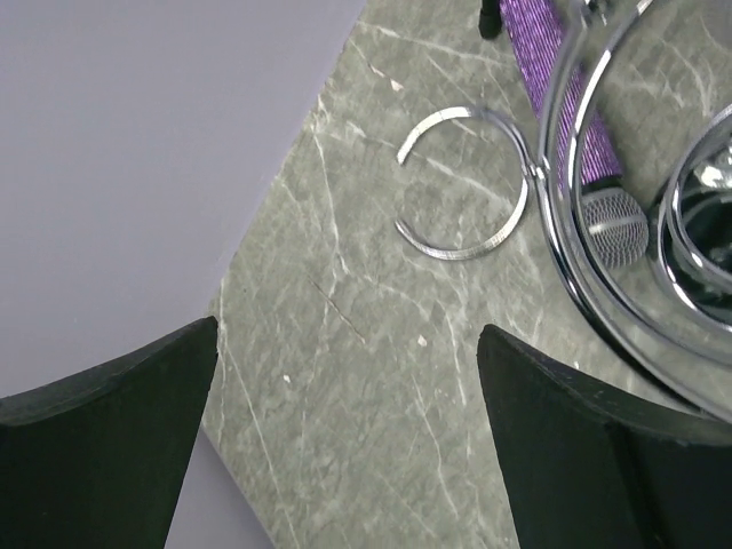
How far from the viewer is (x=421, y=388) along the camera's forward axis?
42.5 cm

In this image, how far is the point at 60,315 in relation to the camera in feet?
1.609

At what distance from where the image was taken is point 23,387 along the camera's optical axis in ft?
1.713

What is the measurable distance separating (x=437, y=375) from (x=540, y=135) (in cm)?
22.4

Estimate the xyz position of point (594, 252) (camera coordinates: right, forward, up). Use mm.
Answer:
(160, 310, 18)

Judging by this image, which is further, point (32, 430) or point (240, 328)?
point (240, 328)

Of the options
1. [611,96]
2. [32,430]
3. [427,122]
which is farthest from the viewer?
[427,122]

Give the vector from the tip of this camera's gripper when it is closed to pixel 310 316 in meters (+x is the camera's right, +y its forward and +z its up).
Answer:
(-0.055, 0.357, -0.026)

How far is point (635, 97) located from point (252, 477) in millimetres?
564

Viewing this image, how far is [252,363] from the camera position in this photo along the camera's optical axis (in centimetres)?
56.1

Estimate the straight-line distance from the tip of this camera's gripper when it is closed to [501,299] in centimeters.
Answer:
26.3

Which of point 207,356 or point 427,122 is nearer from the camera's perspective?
point 207,356

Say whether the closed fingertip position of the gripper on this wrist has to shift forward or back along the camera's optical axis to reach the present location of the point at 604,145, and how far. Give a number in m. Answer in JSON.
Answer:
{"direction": "forward", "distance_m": 0.161}

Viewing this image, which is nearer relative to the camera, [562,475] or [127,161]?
[562,475]

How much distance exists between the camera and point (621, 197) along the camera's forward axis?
0.992ft

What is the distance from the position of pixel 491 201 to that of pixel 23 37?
0.377 meters

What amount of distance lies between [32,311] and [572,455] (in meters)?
0.548

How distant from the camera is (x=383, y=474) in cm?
44.8

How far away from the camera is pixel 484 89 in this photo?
1.288ft

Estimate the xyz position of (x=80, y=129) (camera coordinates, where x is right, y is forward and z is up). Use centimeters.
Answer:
(-24.5, 38.2, 12.7)

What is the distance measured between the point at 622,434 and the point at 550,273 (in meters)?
0.316

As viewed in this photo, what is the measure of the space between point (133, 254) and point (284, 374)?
0.218 m

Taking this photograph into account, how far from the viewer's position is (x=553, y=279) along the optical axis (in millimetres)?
358

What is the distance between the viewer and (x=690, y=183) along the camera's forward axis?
0.286m

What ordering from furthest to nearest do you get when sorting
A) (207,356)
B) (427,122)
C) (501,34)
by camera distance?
(427,122)
(501,34)
(207,356)

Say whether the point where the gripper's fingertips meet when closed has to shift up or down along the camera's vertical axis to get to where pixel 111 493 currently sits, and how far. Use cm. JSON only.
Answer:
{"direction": "down", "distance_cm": 2.5}

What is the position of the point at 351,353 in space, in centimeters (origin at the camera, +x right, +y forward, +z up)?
(-1.3, 47.2, -8.1)
